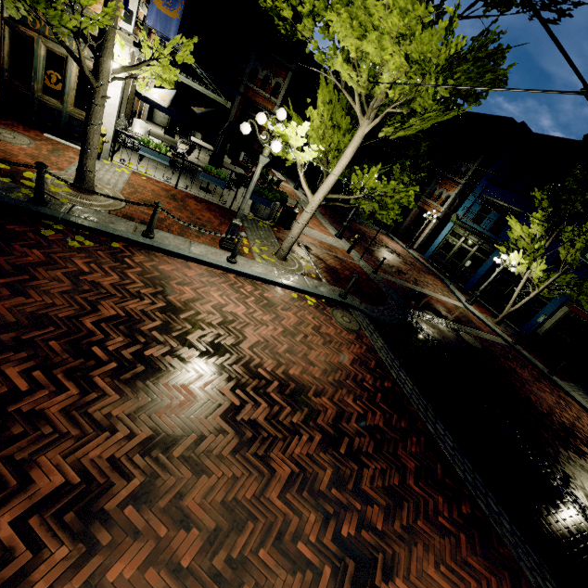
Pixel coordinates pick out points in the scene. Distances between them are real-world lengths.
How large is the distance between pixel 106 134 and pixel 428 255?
80.7ft

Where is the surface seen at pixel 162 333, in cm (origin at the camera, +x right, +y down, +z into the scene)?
(-214, 64, 483)

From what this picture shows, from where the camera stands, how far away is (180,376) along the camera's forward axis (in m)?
4.32

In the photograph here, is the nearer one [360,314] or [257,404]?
[257,404]

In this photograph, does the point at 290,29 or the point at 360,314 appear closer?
the point at 290,29

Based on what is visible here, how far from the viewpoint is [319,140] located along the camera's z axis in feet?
24.9

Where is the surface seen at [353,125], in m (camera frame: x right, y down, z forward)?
(4.25, -11.94, 21.06)

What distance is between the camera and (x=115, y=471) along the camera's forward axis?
3023 mm

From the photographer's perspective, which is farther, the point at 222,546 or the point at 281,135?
the point at 281,135

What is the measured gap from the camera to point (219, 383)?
14.9ft

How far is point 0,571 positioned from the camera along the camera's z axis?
2.20 meters

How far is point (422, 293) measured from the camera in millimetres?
15499

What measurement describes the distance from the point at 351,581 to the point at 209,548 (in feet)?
5.31

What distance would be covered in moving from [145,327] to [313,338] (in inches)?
141

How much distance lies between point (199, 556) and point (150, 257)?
538 centimetres

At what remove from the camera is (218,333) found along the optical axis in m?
5.47

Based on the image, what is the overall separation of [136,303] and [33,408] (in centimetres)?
222

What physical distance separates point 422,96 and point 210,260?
572 centimetres

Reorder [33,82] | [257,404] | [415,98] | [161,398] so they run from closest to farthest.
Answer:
1. [161,398]
2. [257,404]
3. [415,98]
4. [33,82]

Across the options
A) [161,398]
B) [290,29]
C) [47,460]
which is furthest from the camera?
[290,29]

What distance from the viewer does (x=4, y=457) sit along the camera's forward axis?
271 cm

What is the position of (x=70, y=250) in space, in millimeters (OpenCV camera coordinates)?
(-4063, -785, 5407)

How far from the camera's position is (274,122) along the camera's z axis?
258 inches
